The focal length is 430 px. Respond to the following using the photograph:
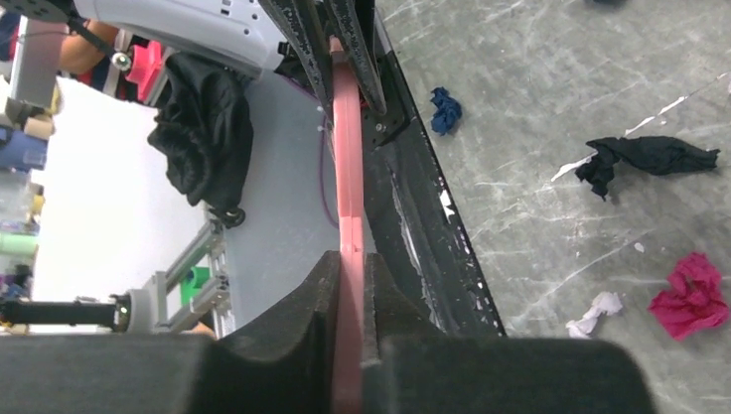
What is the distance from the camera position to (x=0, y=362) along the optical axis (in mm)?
34

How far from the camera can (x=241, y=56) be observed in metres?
0.474

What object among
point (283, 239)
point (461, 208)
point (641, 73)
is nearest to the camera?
point (641, 73)

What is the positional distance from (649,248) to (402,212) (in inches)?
9.97

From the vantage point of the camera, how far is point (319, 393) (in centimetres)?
8.0

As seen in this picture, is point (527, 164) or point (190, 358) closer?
point (190, 358)

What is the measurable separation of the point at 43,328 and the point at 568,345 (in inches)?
42.92

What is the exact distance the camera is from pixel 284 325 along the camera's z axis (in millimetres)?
84

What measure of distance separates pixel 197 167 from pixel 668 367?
2.328ft

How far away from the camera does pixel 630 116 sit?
0.341 m

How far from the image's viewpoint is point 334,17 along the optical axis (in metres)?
0.144

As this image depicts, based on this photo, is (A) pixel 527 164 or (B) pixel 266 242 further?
(B) pixel 266 242

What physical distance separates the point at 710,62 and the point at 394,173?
31.4 centimetres

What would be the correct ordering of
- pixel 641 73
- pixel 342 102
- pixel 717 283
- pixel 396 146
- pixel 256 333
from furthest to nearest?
pixel 396 146
pixel 641 73
pixel 717 283
pixel 342 102
pixel 256 333

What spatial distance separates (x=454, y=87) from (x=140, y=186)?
1.196 meters

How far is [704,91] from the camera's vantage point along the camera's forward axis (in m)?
0.306

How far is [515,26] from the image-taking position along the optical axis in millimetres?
432

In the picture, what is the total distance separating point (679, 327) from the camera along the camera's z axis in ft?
0.897

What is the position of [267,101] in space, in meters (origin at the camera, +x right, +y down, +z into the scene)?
(-0.182, -0.196, 0.805)

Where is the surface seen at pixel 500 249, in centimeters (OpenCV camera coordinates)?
(12.8, 4.1, 40.9)

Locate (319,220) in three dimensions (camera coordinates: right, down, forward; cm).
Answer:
(-6.7, 2.0, 62.6)

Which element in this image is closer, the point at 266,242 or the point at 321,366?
the point at 321,366

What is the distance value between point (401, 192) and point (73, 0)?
37.4 cm
